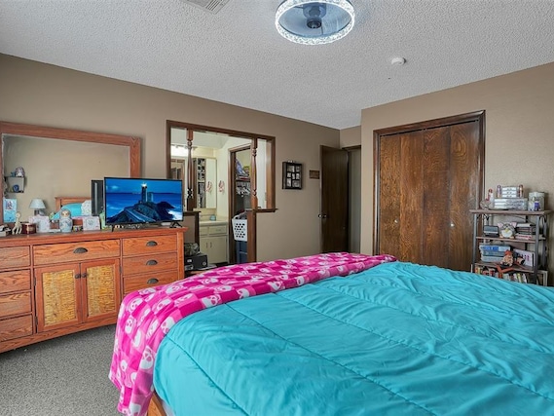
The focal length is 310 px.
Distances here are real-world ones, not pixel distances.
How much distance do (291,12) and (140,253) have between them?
2375 mm

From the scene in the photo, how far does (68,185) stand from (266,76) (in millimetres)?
2230

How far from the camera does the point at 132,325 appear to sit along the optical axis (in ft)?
4.44

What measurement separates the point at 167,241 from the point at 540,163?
12.3 feet

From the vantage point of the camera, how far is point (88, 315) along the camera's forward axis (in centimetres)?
265

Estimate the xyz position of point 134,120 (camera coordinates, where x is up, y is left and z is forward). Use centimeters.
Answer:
(95, 154, 339)

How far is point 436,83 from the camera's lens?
337 cm

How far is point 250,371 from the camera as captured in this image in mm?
815

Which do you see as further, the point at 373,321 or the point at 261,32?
the point at 261,32

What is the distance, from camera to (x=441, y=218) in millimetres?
3628

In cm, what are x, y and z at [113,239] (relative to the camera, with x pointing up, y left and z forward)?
(-28, 145, 277)

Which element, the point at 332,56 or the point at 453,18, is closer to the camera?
the point at 453,18

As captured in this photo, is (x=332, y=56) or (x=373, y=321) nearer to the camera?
(x=373, y=321)

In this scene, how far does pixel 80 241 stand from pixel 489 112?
165 inches

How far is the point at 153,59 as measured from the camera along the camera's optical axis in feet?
9.24

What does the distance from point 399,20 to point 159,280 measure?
118 inches

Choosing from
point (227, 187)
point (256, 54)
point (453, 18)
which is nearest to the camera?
point (453, 18)

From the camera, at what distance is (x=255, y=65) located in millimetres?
2944

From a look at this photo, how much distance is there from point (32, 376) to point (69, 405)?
0.54 meters

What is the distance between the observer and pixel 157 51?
2.65 meters

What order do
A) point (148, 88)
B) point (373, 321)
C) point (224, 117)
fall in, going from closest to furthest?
point (373, 321)
point (148, 88)
point (224, 117)

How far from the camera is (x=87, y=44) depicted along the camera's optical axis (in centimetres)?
256

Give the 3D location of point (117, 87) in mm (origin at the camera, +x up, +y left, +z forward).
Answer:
(1268, 1671, 3273)
